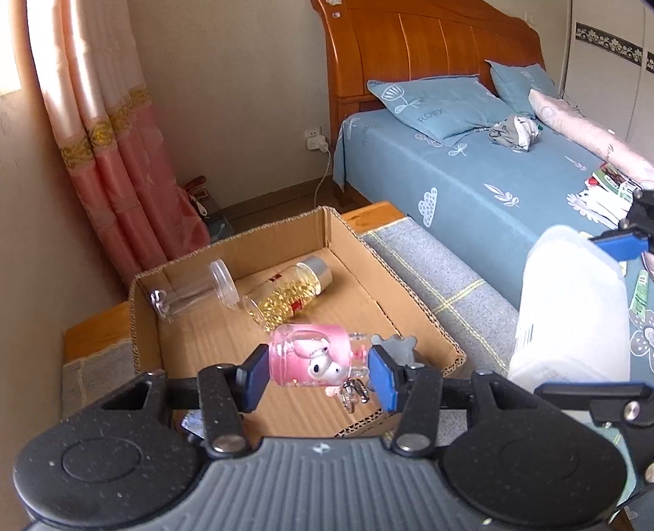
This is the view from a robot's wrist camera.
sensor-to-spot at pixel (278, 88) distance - 118 cm
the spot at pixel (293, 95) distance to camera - 124 cm
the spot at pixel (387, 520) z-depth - 4 cm
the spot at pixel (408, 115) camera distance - 107 cm
